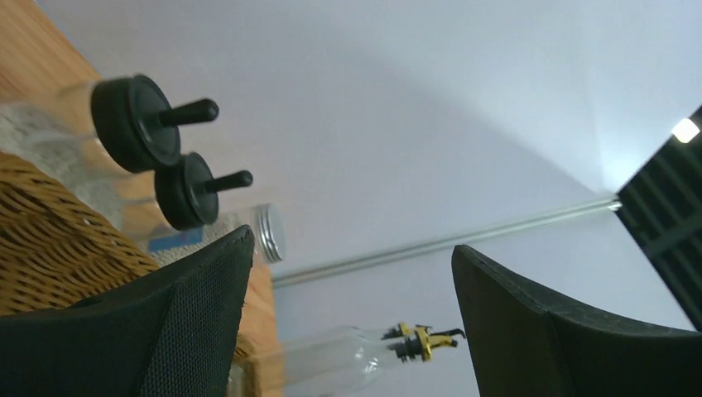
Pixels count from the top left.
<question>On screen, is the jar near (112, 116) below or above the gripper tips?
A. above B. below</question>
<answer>A. above</answer>
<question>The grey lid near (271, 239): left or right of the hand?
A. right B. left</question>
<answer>B. left</answer>
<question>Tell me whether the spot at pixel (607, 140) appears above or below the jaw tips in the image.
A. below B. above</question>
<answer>B. above</answer>
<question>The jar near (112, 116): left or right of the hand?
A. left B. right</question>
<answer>A. left</answer>
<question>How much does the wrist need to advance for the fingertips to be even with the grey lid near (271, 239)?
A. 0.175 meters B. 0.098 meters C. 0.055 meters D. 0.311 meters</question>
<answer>B. 0.098 meters</answer>
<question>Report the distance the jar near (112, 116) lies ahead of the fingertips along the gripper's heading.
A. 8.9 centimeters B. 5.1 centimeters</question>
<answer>A. 8.9 centimeters</answer>
